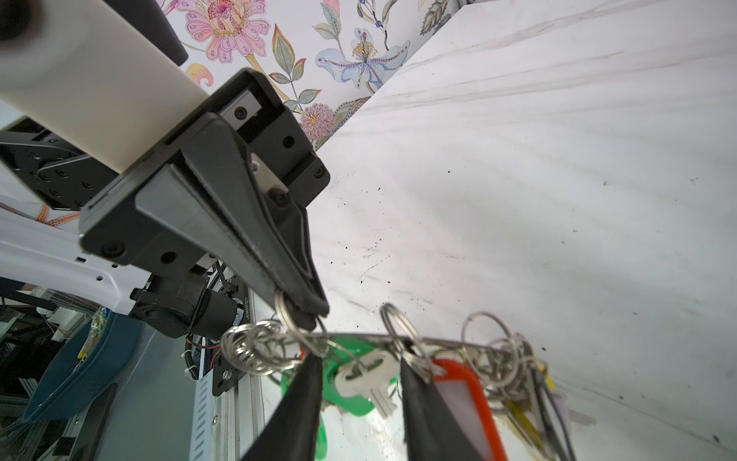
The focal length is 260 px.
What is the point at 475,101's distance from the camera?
395 mm

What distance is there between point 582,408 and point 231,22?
704 mm

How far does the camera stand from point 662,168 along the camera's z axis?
216 millimetres

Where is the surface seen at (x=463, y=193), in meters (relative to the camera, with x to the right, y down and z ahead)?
(0.129, -0.028, 0.316)

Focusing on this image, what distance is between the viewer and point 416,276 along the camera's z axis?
292 mm

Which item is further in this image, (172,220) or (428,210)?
(428,210)

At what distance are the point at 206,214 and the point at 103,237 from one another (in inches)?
1.92

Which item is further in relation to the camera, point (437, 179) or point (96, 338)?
point (96, 338)

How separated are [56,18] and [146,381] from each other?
631 millimetres

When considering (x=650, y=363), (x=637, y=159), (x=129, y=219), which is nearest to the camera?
(x=129, y=219)

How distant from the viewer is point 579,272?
0.21 meters

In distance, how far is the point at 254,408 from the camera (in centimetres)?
31.8

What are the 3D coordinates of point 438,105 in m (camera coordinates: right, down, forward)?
(0.138, -0.183, 0.446)

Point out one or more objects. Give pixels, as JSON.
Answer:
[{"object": "orange-red oval tag", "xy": [459, 383]}, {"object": "green oval plastic tag", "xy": [350, 402]}, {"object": "small silver metal keys", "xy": [367, 379]}, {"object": "small wire split ring", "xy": [289, 319]}]

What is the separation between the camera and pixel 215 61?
1.712ft

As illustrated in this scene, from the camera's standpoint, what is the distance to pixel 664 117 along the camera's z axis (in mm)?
236

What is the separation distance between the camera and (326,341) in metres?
0.10

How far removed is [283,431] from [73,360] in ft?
2.98
